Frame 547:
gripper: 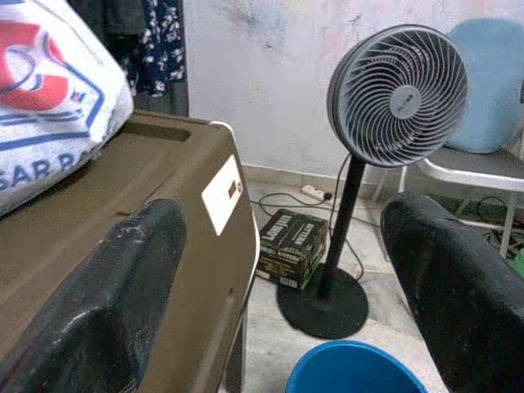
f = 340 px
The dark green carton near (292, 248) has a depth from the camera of 102 centimetres.
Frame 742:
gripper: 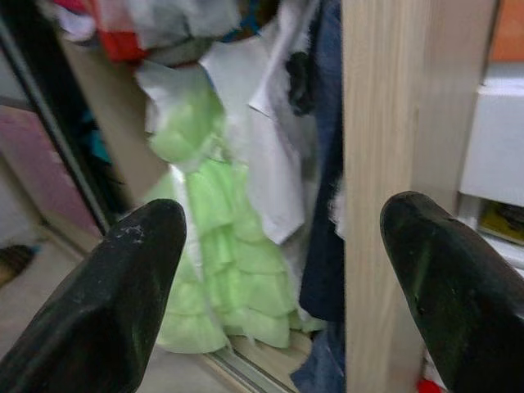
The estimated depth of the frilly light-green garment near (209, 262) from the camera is 66 centimetres.
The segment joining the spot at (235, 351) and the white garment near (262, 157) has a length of 58 centimetres.
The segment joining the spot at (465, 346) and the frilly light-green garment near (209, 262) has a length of 62 centimetres.
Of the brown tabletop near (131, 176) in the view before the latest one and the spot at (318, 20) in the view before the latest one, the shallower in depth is the brown tabletop near (131, 176) in the view before the latest one.
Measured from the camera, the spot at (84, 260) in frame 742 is 6 centimetres away.
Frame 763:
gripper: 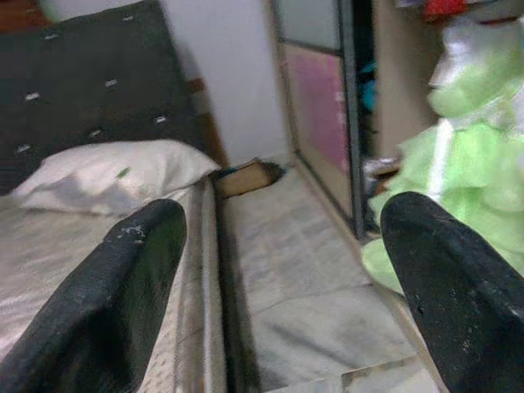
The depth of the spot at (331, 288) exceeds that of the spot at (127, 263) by 99 centimetres.
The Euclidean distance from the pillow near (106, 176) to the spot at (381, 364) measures 89 centimetres.
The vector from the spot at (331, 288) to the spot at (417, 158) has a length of 52 centimetres.
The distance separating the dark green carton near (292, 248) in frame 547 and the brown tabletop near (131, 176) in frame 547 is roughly 77 centimetres.
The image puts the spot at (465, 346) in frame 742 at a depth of 6 centimetres.
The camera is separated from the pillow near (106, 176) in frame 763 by 94 centimetres.
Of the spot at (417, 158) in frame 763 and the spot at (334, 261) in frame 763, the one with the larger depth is the spot at (334, 261) in frame 763.
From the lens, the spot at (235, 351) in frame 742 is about 84 centimetres away.
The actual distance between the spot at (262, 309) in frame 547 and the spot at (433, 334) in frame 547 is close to 99 centimetres.
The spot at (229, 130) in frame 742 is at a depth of 55 centimetres.
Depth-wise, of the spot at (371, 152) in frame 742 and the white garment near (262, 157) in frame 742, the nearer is the spot at (371, 152) in frame 742.
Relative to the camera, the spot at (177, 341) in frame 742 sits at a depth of 71 centimetres.
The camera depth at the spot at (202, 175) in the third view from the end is 32 centimetres.
